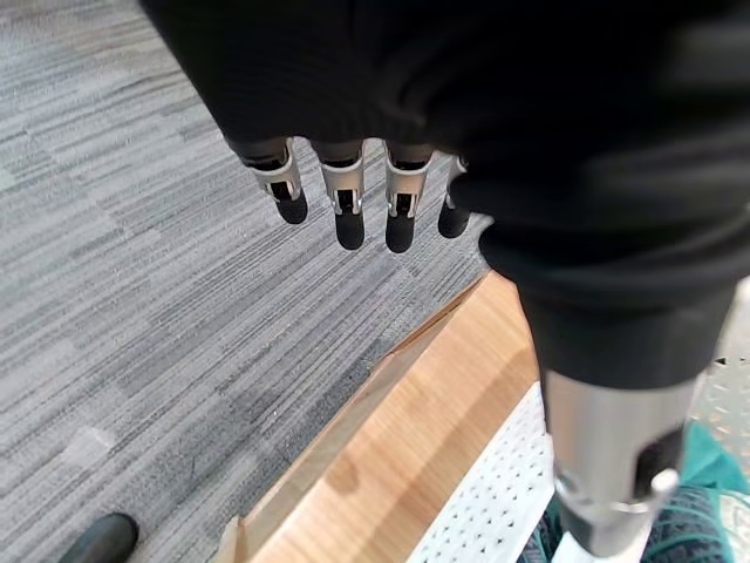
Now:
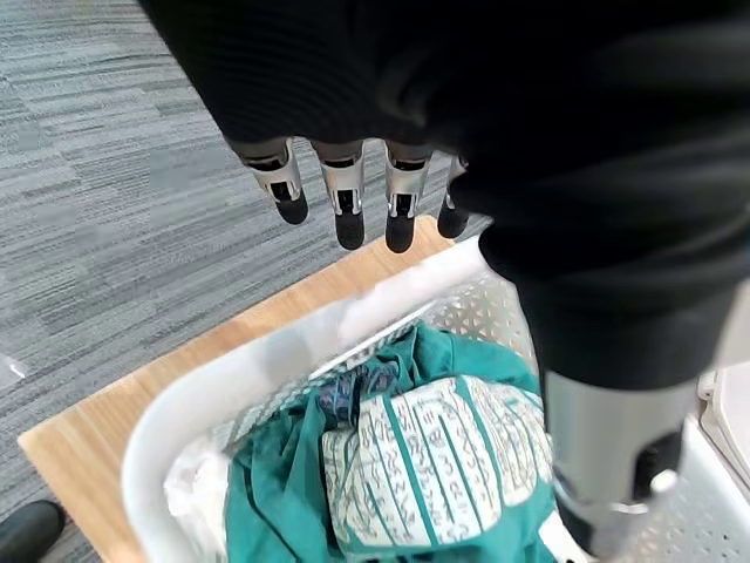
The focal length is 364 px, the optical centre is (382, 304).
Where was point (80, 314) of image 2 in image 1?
[152, 371]
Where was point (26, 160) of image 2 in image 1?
[65, 217]
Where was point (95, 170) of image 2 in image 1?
[134, 214]
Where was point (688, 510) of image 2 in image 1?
out of view
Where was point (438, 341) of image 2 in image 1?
hidden
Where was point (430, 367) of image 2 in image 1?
hidden
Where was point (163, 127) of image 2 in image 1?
[190, 153]
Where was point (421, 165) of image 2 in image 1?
on the gripper
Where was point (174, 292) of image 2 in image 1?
[235, 331]
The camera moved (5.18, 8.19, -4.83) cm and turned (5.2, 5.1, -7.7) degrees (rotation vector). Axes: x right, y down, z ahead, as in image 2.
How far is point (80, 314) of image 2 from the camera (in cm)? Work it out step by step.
In image 1: (152, 371)
Lens distortion: small
Corrected for the turn = (152, 371) rotated by (-5.2, -5.1, 7.7) degrees = (89, 375)
Shift in y = 375 - 314 = 61 px
Pixels from centre = 375 - 304 = 71 px
Depth = (focal length * move down - pixels from centre * move ahead) / shift = (364 * 8.19 - 71 * (-4.83)) / 61 = (2981.16 - (-342.93)) / 61 = 3324.09 / 61 = 54.5 cm
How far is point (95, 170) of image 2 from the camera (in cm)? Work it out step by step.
In image 1: (134, 214)
Lens distortion: small
Corrected for the turn = (134, 214) rotated by (-5.2, -5.1, 7.7) degrees = (103, 208)
Shift in y = 208 - 170 = 38 px
Pixels from centre = 208 - 304 = -96 px
Depth = (focal length * move down - pixels from centre * move ahead) / shift = (364 * 8.19 - (-96) * (-4.83)) / 38 = (2981.16 - 463.68) / 38 = 2517.48 / 38 = 66.2 cm
